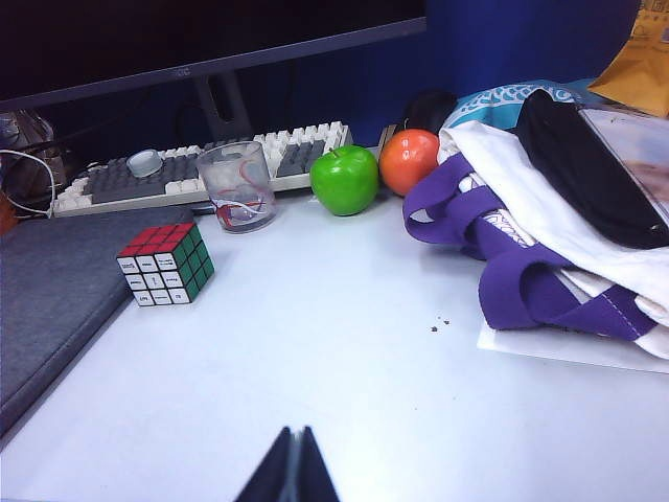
Q: For the green apple to end up at the cube seen at (165, 266), does it shift right or left?
A: Left.
Q: Would the gripper's fingertips stop short of the green apple on a forward move of 63 centimetres? Yes or no?
A: No.
Q: If the gripper were moved 50 centimetres forward, would its fingertips pass beyond the cube seen at (165, 266)? Yes or no?
A: Yes.
